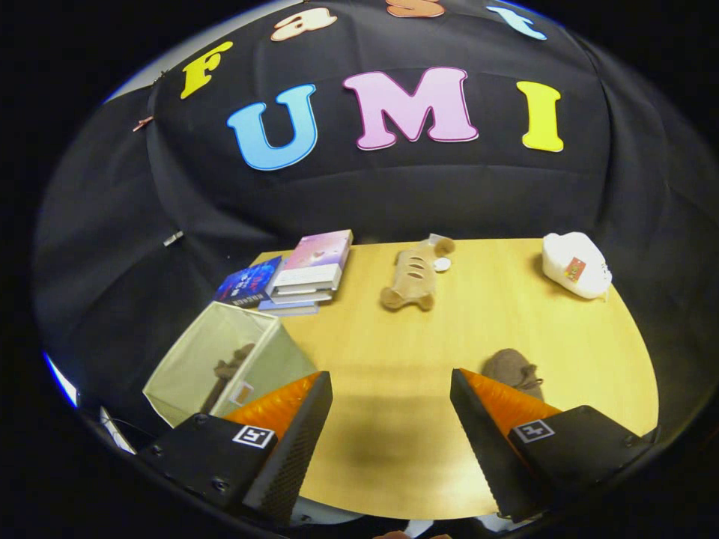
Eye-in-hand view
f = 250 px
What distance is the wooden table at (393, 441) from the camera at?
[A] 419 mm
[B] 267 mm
B
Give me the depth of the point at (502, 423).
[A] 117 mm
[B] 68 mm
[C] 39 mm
B
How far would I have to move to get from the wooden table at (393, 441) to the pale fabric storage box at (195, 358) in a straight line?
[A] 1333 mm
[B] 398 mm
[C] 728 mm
B
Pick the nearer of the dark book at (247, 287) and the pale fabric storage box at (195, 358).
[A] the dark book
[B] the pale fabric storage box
B
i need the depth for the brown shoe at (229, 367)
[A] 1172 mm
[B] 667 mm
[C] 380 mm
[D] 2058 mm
C
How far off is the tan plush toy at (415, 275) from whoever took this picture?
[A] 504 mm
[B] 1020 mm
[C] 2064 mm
A
